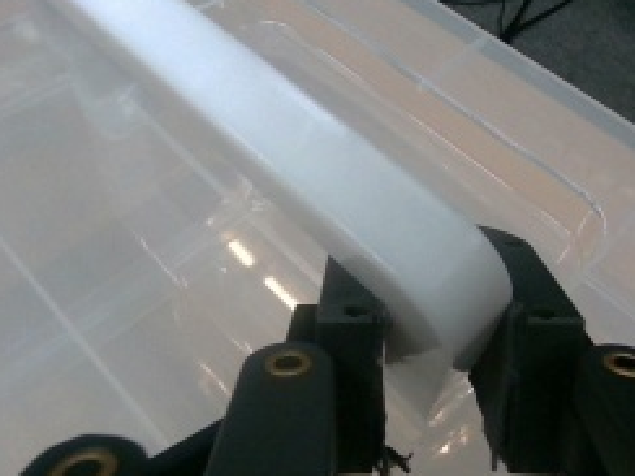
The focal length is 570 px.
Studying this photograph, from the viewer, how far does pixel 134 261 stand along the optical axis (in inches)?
12.78

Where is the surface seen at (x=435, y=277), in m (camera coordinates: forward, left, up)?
(0.082, -0.018, -0.006)

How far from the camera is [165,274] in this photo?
32.0 cm

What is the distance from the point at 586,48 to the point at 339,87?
121.8 cm

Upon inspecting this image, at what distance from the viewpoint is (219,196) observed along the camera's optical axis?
1.136 feet

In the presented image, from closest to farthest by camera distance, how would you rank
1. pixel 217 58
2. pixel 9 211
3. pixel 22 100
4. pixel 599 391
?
pixel 599 391, pixel 217 58, pixel 9 211, pixel 22 100

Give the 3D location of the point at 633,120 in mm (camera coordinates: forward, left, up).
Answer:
(1228, -719, 267)

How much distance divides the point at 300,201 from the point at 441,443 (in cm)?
21.4

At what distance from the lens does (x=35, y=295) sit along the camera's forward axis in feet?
1.030

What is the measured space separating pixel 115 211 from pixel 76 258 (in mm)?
35

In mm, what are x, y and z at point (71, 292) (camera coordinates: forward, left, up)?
(315, 131, -29)

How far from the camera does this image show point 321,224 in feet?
0.296

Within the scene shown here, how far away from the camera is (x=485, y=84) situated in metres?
0.407

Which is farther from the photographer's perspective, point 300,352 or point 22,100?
point 22,100

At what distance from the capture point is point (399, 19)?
44.7 cm

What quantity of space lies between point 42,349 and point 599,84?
1348mm

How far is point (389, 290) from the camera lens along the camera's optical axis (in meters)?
0.085

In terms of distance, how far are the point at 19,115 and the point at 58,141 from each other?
1.50 inches

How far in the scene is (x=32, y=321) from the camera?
0.306 m

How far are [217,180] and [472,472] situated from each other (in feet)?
0.717

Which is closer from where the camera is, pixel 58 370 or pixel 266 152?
pixel 266 152

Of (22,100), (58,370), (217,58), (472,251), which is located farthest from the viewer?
(22,100)

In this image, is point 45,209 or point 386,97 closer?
point 45,209
